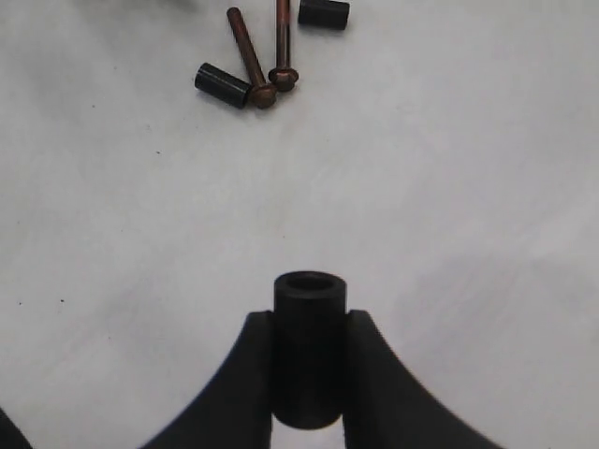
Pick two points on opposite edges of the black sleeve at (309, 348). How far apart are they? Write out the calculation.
Real size ≈ 3.6 cm
Endpoints: (309, 271), (309, 428)
Size in pixels = 428 − 271 = 157 px
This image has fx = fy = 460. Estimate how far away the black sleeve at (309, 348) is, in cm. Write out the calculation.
Depth = focal length × real size ÷ size in pixels = 460 × 3.6 ÷ 157 = 10.5 cm
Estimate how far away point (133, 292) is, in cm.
28.3
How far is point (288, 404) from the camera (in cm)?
10.4
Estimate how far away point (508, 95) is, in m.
0.337
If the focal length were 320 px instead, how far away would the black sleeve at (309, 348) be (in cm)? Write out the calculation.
Depth = focal length × real size ÷ size in pixels = 320 × 3.6 ÷ 157 = 7.3 cm
